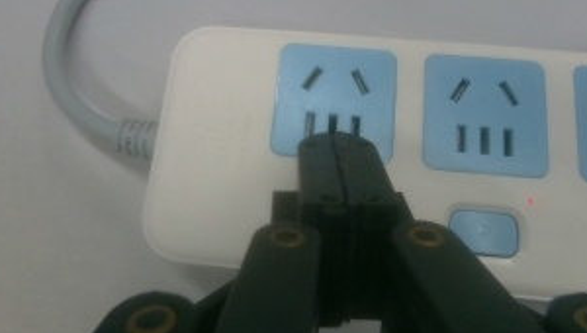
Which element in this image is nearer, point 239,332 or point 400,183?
point 239,332

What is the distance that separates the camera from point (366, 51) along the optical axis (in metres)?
0.123

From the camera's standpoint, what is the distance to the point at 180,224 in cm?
11.7

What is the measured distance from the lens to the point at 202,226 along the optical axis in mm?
116

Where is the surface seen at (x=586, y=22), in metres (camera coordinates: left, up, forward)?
(-0.110, 0.054, 0.155)

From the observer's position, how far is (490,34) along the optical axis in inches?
6.13

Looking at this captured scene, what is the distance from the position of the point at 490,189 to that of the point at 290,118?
5.7cm

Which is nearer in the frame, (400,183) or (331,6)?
(400,183)

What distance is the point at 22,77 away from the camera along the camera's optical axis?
159 millimetres

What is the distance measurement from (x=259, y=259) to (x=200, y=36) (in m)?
0.084

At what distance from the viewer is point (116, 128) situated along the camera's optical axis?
0.134 m

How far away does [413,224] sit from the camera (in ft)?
0.248

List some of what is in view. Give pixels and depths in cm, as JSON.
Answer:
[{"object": "white power strip", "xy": [222, 147], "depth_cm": 12.0}]

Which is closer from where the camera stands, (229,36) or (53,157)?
(229,36)

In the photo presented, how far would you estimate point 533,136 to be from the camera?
116mm

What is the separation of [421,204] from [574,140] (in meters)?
0.046

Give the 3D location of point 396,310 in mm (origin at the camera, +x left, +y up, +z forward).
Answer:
(-17, -24, 73)

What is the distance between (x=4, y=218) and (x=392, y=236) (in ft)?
0.461
